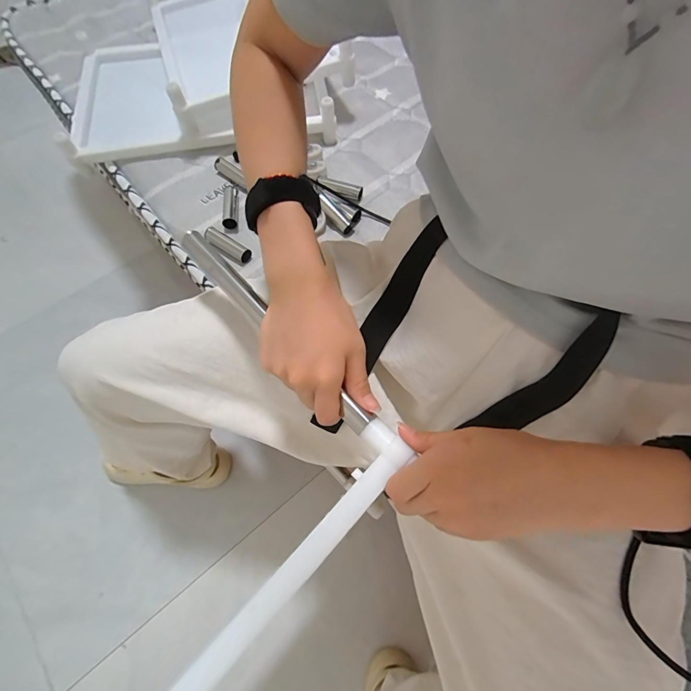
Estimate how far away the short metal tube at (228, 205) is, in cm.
59.2
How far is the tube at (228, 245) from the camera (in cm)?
55.6
